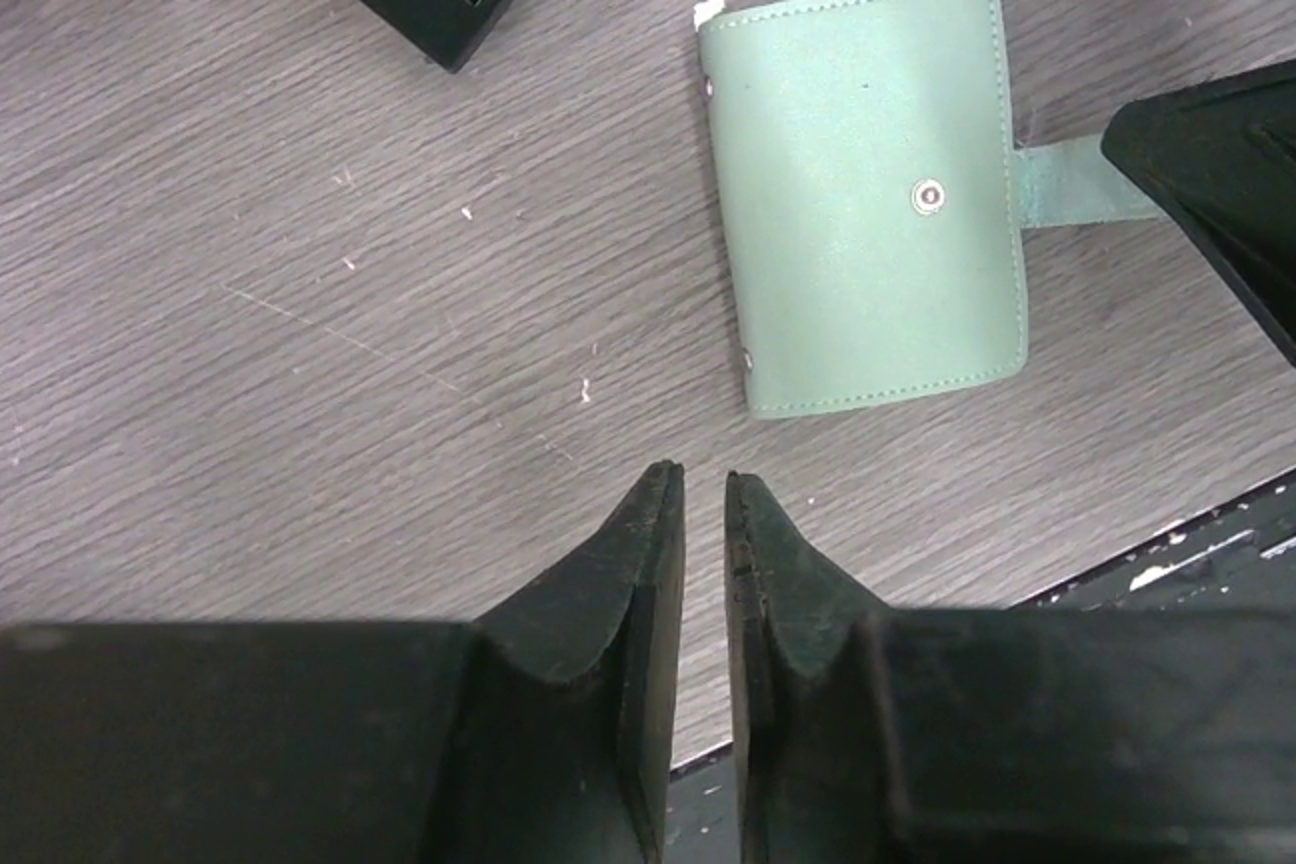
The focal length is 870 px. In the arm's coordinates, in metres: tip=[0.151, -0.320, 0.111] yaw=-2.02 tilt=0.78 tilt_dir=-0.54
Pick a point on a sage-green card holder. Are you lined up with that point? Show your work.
Sage-green card holder: pixel (881, 189)
Spot straight below the gripper: (674, 418)
Gap right in the image ≈ 0.053 m
Gap up in the image ≈ 0.061 m
Image right, in the arm's axes = (cos(yaw), sin(yaw)) = (cos(-2.02), sin(-2.02)) = (-0.434, -0.901)
Image up, in the arm's axes = (-sin(yaw), cos(yaw)) = (0.901, -0.434)
Move = gap right × image right + gap up × image up = 0.053 × (-0.434, -0.901) + 0.061 × (0.901, -0.434) = (0.032, -0.074) m
Target = tip + move = (0.151, -0.320) + (0.032, -0.074) = (0.183, -0.394) m
Distance to move = √(0.032² + (-0.074)²) = 0.081 m
Lined up (within 0.02 m)? 0.081 ≥ 0.02, so no
